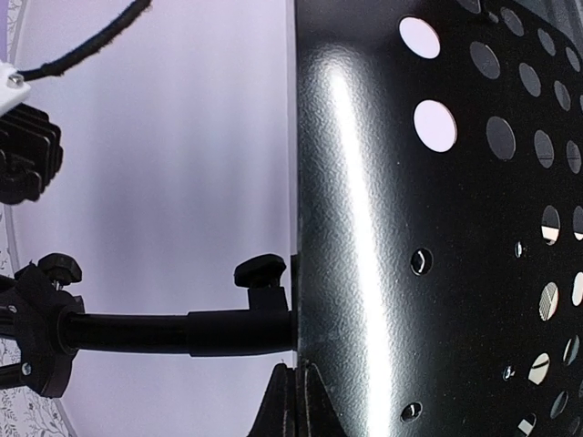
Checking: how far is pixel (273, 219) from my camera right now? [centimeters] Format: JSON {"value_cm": 54.3}
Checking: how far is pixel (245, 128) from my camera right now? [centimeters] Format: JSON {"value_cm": 51.3}
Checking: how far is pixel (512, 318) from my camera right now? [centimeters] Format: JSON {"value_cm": 13.1}
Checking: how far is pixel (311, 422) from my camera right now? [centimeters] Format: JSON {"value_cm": 6.0}
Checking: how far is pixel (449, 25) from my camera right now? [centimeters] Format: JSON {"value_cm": 13.2}
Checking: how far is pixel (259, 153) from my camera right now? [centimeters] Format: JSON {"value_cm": 52.4}
